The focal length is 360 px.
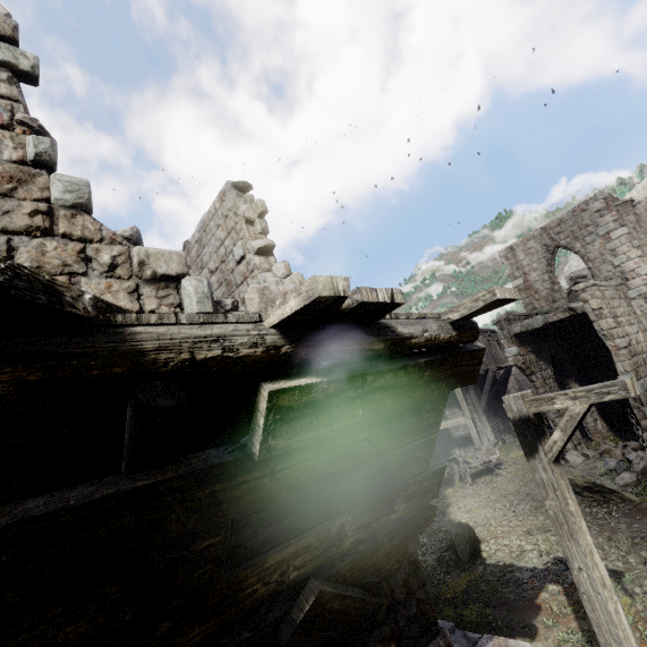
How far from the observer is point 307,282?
190 cm

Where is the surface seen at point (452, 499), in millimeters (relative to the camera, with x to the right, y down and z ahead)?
(6159, 8334, 17522)

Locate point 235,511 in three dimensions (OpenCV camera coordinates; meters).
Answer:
(-0.58, 1.23, 2.44)

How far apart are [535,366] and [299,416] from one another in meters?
16.9

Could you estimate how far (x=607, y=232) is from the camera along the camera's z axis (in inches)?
686

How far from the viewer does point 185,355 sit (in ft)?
6.10

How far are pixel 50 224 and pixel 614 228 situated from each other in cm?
2195

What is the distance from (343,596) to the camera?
3405 mm

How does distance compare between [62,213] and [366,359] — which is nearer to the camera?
[366,359]

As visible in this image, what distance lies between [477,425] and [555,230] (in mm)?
14034

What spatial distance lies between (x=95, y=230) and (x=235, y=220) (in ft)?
13.4

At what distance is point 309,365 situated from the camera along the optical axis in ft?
8.36

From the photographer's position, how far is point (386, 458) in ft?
11.7

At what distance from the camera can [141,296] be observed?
3.90 meters

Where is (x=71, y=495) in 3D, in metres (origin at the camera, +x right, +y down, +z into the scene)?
(-1.20, 0.82, 1.79)

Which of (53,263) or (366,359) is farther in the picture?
(53,263)

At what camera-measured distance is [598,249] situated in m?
17.8

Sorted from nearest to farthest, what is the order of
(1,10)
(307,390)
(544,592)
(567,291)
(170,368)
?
(170,368) < (307,390) < (1,10) < (544,592) < (567,291)

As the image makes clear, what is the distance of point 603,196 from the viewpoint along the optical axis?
57.3 ft

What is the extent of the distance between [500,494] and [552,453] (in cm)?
1292

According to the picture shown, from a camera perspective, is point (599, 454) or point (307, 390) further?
point (599, 454)

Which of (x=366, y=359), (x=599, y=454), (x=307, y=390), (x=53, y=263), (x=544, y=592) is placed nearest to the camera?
(x=307, y=390)

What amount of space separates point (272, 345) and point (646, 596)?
32.3ft
